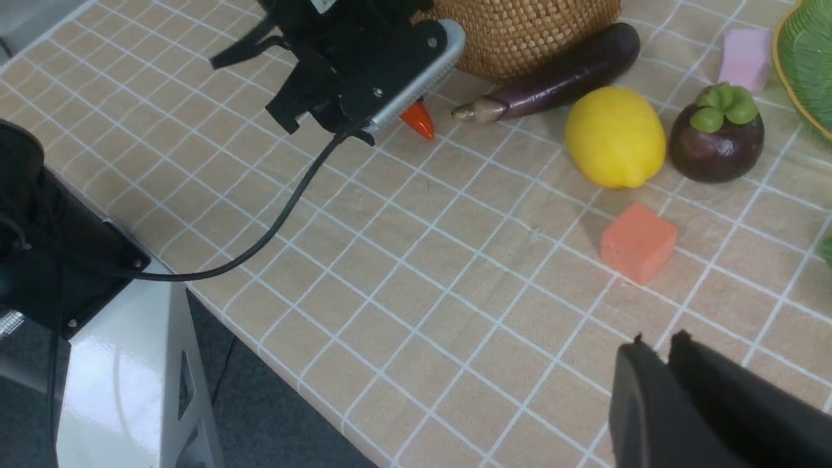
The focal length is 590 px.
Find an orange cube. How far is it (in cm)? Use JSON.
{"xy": [639, 242], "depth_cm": 39.7}
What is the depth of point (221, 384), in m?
1.342
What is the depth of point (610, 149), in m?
0.423
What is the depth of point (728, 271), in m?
0.412
